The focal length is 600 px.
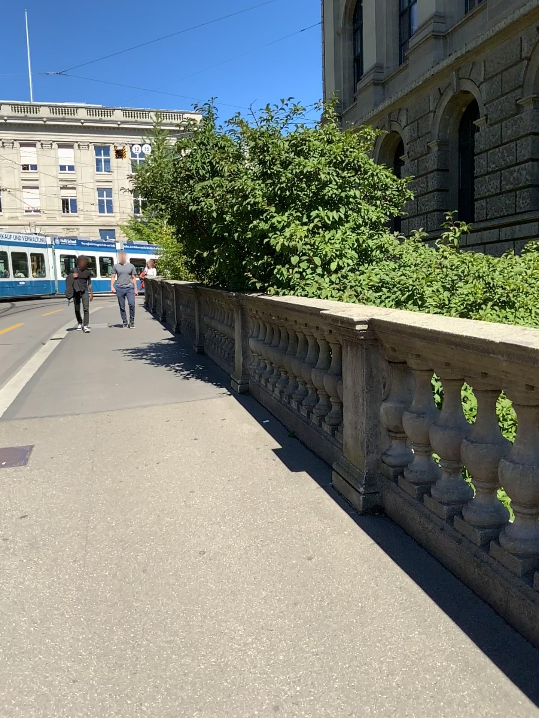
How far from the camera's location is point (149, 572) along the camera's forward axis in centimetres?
268

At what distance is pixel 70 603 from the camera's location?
2467 millimetres

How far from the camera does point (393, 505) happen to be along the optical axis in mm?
3033

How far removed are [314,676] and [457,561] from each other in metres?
0.84

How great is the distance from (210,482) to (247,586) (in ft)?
4.15

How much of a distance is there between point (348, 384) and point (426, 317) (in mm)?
842

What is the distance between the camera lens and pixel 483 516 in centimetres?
243

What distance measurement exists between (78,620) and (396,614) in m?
1.23

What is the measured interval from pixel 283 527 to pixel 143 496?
3.17 feet

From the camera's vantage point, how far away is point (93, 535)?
121 inches

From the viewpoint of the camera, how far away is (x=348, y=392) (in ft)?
11.0

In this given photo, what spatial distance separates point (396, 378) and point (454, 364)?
71 centimetres

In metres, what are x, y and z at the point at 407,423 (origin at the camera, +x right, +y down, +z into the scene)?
(0.65, 0.32, 2.87)

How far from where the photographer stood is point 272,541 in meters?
2.92

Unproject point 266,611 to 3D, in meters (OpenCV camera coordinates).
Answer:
(-0.02, 0.99, 2.33)

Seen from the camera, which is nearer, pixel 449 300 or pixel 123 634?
pixel 123 634

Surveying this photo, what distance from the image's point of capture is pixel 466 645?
2.08m

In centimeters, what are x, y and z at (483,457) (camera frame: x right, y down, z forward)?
(85, 40, 239)

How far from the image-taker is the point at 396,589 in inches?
95.7
